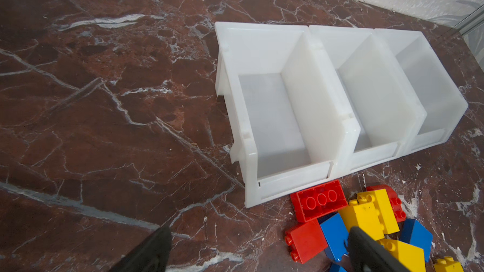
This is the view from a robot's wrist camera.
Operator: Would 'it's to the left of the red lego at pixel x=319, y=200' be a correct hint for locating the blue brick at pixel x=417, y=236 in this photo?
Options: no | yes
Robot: no
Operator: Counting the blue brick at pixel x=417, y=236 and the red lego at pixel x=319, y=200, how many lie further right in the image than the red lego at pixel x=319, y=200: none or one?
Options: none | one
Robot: one
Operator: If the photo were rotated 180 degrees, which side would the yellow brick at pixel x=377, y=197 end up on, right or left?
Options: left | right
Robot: left
